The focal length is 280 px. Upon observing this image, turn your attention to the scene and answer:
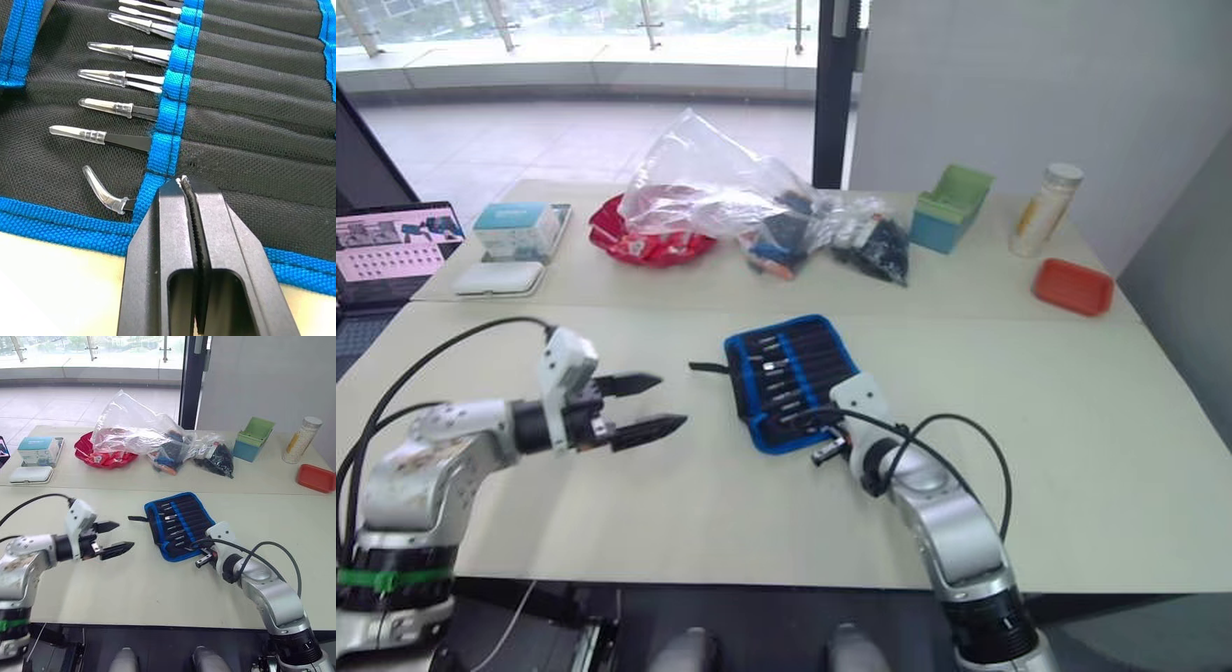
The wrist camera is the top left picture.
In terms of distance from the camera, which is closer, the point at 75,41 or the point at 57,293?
the point at 57,293

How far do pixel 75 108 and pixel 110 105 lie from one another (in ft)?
0.049

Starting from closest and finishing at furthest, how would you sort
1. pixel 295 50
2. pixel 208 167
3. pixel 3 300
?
pixel 3 300 < pixel 208 167 < pixel 295 50

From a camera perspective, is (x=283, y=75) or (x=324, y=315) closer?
(x=324, y=315)

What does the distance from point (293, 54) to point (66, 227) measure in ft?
0.446

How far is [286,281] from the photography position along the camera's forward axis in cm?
8.7

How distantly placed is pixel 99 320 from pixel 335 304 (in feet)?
0.242

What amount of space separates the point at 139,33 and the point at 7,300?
0.126 metres

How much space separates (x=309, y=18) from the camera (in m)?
0.154

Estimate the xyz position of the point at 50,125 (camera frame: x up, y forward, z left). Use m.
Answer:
(0.018, 0.110, 0.049)

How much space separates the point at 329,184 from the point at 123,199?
3.10 inches

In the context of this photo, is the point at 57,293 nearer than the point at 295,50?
Yes

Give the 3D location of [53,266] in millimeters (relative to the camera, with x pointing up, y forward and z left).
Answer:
(-33, 88, 38)

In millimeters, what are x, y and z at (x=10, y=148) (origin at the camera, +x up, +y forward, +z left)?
(8, 104, 62)

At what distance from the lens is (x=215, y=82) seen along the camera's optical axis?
0.405 feet

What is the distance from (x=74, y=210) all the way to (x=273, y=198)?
0.241 ft

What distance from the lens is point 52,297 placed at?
84mm

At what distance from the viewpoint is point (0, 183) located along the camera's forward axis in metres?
0.097

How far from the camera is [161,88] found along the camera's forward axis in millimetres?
119

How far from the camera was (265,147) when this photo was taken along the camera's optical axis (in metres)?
0.110

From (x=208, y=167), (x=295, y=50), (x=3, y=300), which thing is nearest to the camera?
(x=3, y=300)

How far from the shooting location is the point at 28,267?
0.286 feet

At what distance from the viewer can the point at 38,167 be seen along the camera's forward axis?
10.1 cm
